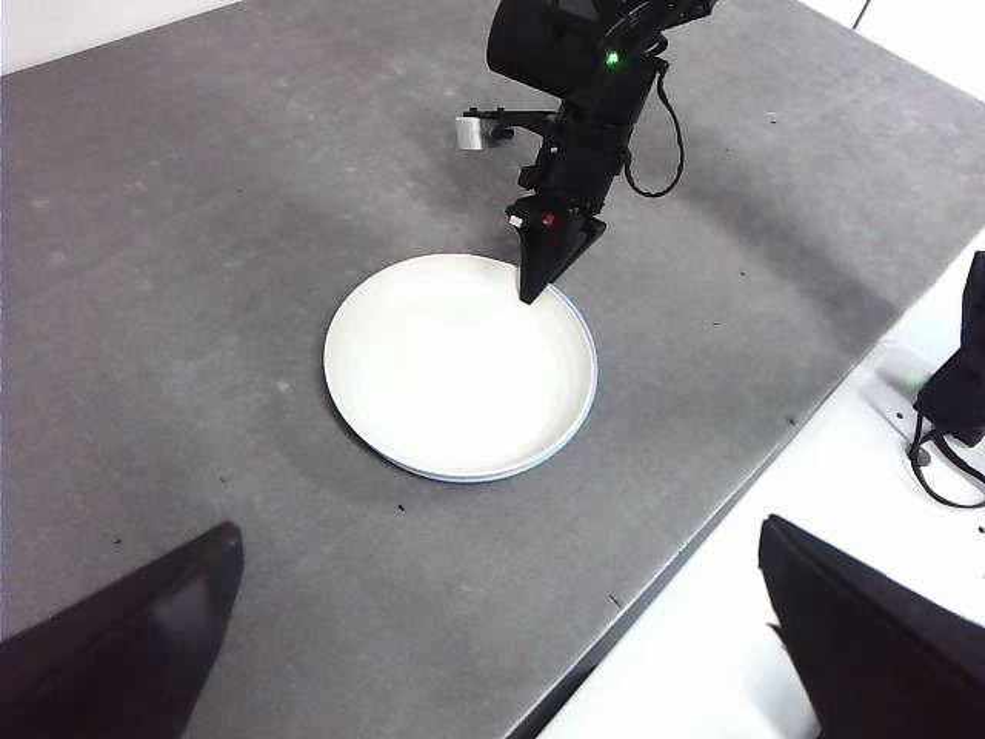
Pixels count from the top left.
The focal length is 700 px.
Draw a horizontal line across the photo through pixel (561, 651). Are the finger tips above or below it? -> above
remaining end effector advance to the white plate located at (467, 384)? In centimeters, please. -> 40.9
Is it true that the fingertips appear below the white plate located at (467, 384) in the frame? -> yes
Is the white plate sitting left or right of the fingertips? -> left
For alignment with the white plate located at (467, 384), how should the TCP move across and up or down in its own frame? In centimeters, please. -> left 3.0; down 13.3
